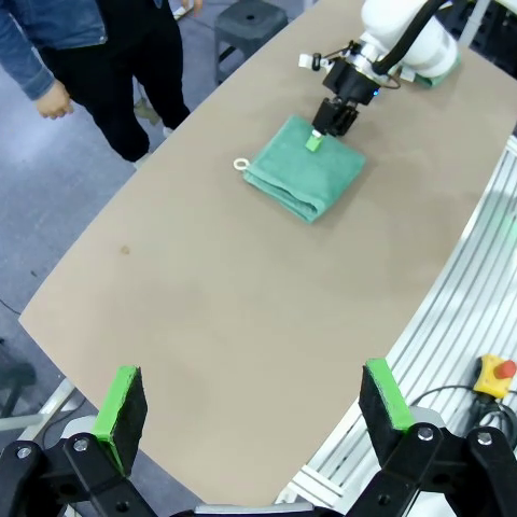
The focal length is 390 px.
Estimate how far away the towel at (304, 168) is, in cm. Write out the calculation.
True size ≈ 17.8 cm
Edge pixels: (268, 143), (342, 194)
Size in the image = √((342 − 268)² + (194 − 143)²) = 90 px
Distance from the camera = focal length × true size ÷ size in the image = 390 × 17.8 ÷ 90 = 77.1 cm
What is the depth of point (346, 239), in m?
0.699
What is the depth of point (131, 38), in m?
0.921
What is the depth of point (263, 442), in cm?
61.3
